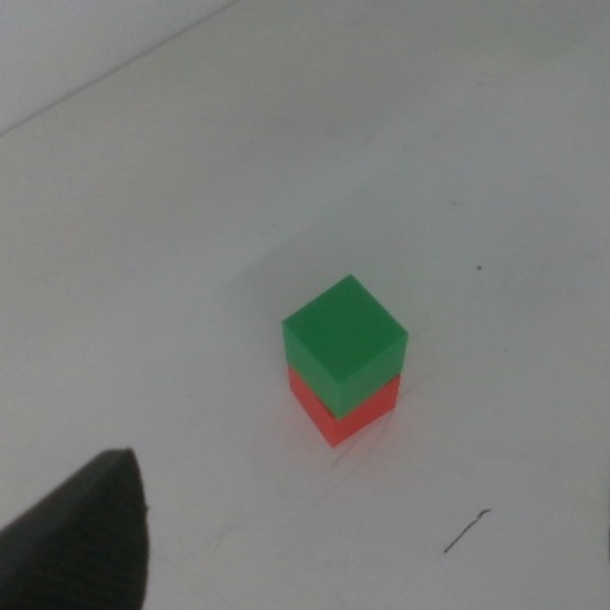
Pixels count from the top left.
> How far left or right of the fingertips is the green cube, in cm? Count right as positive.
-1.0
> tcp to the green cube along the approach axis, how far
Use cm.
27.8
